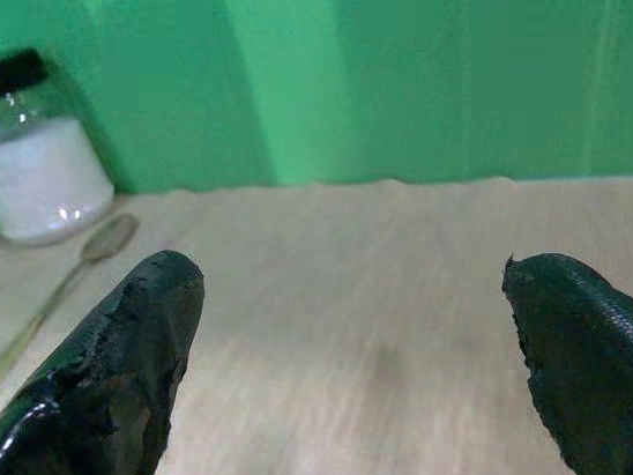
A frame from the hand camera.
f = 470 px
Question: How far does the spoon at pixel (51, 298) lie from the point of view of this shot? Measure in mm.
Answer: Approximately 356 mm.

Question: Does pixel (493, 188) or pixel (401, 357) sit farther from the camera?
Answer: Pixel (493, 188).

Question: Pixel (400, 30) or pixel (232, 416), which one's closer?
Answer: Pixel (232, 416).

